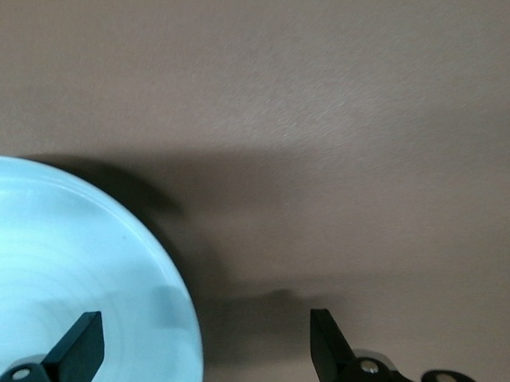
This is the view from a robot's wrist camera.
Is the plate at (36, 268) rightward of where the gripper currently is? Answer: no
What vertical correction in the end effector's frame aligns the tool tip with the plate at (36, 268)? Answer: up by 2.1 cm
